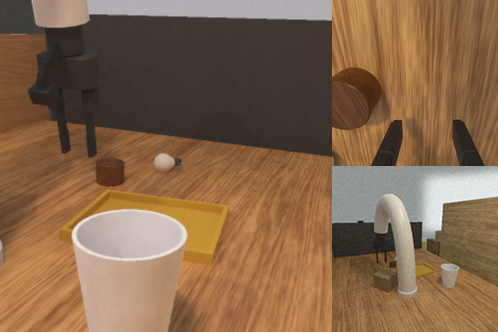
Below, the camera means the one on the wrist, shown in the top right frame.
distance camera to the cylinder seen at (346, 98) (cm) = 11.7
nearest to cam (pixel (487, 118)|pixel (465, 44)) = pixel (465, 44)
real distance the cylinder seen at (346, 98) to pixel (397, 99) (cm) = 4.9
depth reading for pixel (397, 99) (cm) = 15.4
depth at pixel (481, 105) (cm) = 15.0
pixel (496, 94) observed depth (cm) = 14.3
